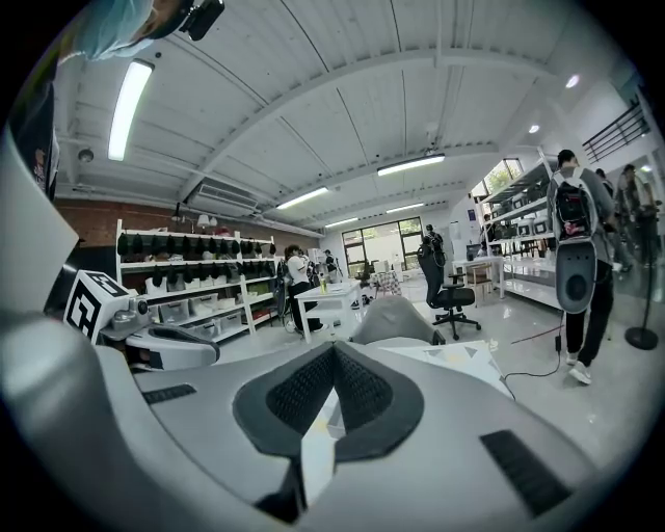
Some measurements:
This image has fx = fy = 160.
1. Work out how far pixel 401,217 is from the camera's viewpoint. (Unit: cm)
496.7
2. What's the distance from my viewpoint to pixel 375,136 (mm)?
2031
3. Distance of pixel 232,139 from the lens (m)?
1.433
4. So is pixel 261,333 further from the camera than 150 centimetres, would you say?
Yes
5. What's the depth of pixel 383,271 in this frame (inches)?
137.0
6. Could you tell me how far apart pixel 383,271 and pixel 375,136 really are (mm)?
2656
